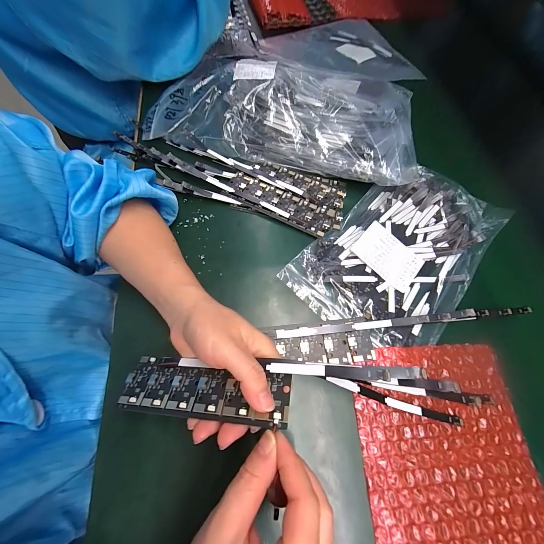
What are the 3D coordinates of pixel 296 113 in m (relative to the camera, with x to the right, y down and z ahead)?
(0.030, -0.199, 0.303)

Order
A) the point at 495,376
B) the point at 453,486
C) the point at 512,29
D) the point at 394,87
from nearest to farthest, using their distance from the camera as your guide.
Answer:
the point at 453,486 → the point at 495,376 → the point at 394,87 → the point at 512,29

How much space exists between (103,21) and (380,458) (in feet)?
1.763

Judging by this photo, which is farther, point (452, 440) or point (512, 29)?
point (512, 29)

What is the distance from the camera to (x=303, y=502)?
10.9cm

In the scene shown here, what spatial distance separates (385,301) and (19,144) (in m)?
0.311

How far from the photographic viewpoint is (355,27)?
1.550ft

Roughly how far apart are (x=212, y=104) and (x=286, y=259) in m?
0.224

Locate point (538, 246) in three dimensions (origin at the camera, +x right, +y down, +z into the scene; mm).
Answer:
(1489, -141, 1351)

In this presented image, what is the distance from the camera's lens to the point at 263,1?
46.2 centimetres

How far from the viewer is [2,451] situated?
15.8 centimetres

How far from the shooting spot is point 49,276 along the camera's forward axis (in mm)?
173

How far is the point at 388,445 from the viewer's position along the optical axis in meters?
0.196

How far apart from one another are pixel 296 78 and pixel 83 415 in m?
0.435

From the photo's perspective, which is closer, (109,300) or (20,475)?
(20,475)

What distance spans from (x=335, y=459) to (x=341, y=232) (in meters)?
0.217

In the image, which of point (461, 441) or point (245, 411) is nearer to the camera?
point (245, 411)

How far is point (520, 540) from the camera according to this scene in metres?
0.175

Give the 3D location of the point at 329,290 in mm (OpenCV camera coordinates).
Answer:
(58, 19, 242)

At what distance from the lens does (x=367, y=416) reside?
0.668 feet

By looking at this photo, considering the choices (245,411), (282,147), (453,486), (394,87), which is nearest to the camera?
(245,411)

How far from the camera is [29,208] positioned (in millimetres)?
156

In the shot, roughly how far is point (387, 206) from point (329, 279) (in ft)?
0.417
